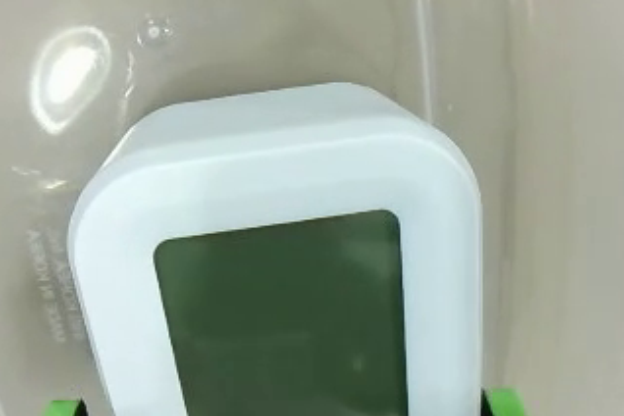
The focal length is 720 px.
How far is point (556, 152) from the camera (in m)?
0.161
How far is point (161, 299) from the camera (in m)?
0.114
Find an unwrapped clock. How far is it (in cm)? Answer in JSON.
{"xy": [273, 316], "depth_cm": 11.2}
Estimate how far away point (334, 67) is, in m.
0.153
